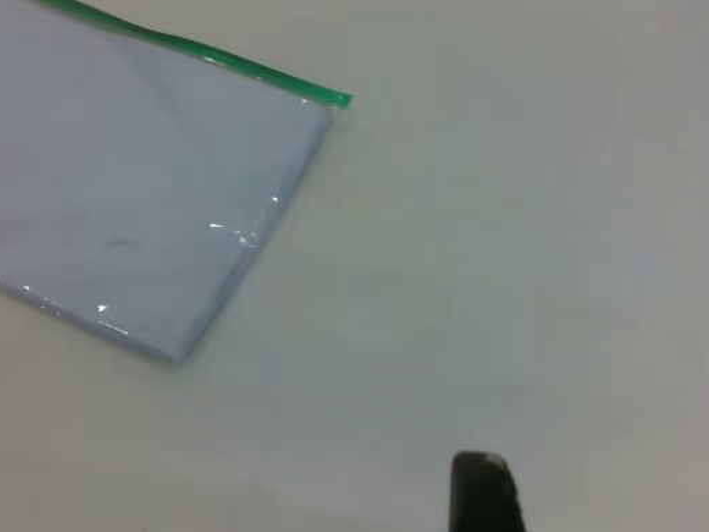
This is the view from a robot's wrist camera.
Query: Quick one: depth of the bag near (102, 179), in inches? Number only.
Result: 20.9
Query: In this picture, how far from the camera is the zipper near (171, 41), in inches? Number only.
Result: 23.6
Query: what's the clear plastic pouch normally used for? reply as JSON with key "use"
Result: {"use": "holding and protecting papers or small items"}
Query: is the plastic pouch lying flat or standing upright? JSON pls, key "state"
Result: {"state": "lying flat"}
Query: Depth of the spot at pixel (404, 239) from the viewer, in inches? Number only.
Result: 20.9
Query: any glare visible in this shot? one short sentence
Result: Yes, there are small bright reflections on the shiny plastic.
